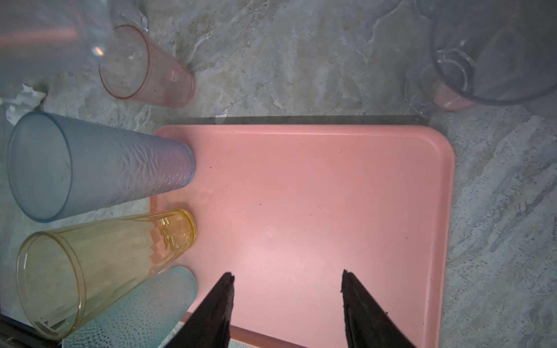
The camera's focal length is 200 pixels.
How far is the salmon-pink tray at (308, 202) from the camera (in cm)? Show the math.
True size ≈ 30.2 cm
Edges: (198, 236), (447, 236)
Apparent size = 447 - 198 = 249 px
Distance = focal length · true size / apparent size = 200 · 30.2 / 249 = 24.3 cm
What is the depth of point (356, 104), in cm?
22.4
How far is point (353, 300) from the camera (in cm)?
7.7
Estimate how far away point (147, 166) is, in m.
0.204
